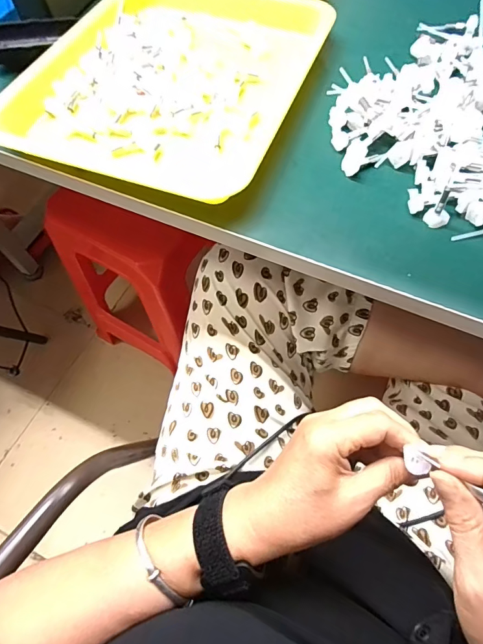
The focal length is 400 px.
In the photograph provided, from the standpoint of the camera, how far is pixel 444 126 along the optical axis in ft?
1.152

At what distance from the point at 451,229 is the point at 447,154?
68mm

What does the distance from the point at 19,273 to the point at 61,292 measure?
7.58 inches

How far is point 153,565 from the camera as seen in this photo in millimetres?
264

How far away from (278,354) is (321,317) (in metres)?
0.065

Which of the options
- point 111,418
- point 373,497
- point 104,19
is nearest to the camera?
point 373,497

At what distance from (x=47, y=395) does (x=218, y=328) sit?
0.790m

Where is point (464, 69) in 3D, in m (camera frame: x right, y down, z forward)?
(0.234, -0.265, 0.402)

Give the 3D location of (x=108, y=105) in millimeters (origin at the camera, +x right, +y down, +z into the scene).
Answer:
(-131, -216, 399)

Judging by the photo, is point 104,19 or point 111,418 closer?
point 104,19

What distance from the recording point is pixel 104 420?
102.2 cm

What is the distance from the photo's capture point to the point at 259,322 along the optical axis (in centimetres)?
45.1

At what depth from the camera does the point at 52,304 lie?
1.187m

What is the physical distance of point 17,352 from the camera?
3.266 feet

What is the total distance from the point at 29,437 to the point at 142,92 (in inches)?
35.48

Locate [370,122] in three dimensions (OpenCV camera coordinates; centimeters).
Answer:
(12.1, -18.6, 36.2)

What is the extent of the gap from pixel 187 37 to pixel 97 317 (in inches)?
26.75

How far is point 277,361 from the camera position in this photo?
17.98 inches

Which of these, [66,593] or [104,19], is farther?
[104,19]

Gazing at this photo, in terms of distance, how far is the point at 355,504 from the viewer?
9.78 inches

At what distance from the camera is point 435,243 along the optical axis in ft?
1.050

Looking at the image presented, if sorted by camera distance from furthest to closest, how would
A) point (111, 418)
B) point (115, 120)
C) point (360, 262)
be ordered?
point (111, 418) > point (115, 120) > point (360, 262)

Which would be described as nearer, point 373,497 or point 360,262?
point 373,497
